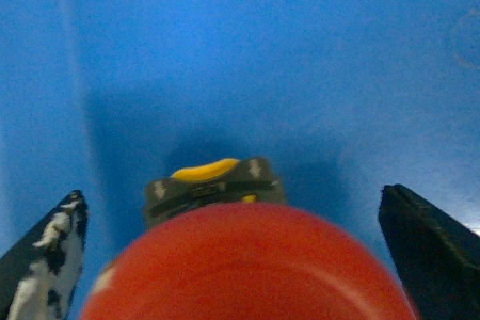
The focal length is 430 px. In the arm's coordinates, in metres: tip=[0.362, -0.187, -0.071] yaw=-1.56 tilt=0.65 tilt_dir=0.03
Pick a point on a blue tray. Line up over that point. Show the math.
Blue tray: at (274, 1)
Where the gripper would land: (235, 204)
Gap right in the image ~ 0.014 m
Gap up in the image ~ 0.053 m
Image right, in the arm's axes = (cos(yaw), sin(yaw)) = (cos(-1.56), sin(-1.56)) = (0.011, -1.000)
Image up, in the arm's axes = (-sin(yaw), cos(yaw)) = (1.000, 0.011)
Move = gap right * image right + gap up * image up = 0.014 * (0.011, -1.000) + 0.053 * (1.000, 0.011) = (0.053, -0.013) m
Goal = tip + move = (0.362, -0.187) + (0.053, -0.013) = (0.415, -0.200) m
Length of the move = sqrt(0.053**2 + (-0.013)**2) = 0.055 m
Lined up to begin with (within 0.02 m)? 0.055 >= 0.02, so no
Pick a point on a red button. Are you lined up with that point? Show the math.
Red button: at (248, 283)
Where the gripper would land: (235, 204)
Gap right in the image ~ -0.001 m
Gap up in the image ~ -0.006 m
Image right, in the arm's axes = (cos(yaw), sin(yaw)) = (cos(-1.56), sin(-1.56)) = (0.011, -1.000)
Image up, in the arm's axes = (-sin(yaw), cos(yaw)) = (1.000, 0.011)
Move = gap right * image right + gap up * image up = -0.001 * (0.011, -1.000) + (-0.006) * (1.000, 0.011) = (-0.006, 0.001) m
Goal = tip + move = (0.362, -0.187) + (-0.006, 0.001) = (0.356, -0.186) m
Length of the move = sqrt((-0.006)**2 + 0.001**2) = 0.006 m
Lined up (within 0.02 m)? 0.006 < 0.02, so yes
